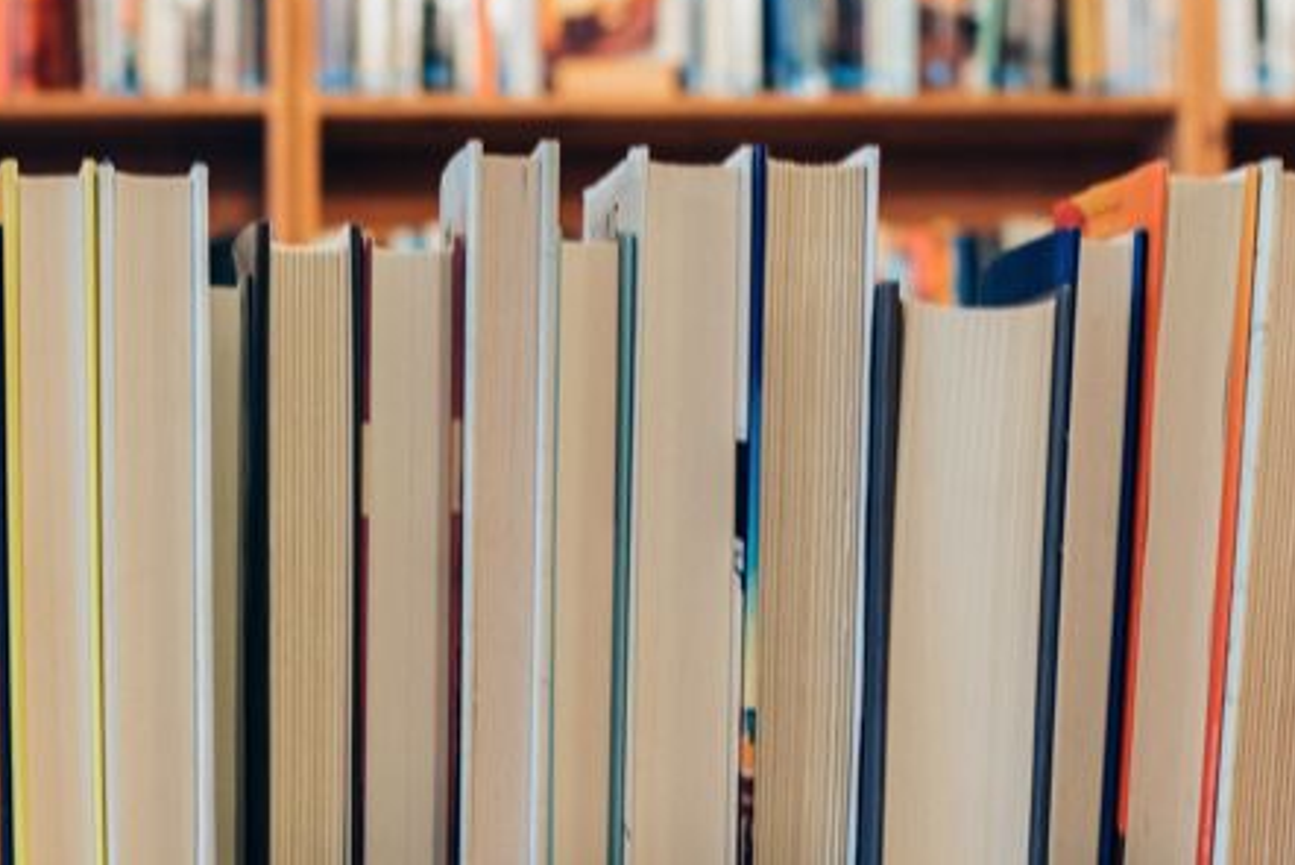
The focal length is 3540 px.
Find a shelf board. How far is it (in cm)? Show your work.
Pixel: (766, 118)
Opposite edges: (320, 112), (1170, 118)
Span in the image = sqrt((1170 - 320)^2 + (118 - 112)^2) = 850 px
True span: about 82.6 cm
Distance = focal length * true span / span in the image = 3540 * 82.6 / 850 = 344.0 cm
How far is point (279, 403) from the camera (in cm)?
170.8
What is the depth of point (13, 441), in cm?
167.0
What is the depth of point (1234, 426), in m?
1.69
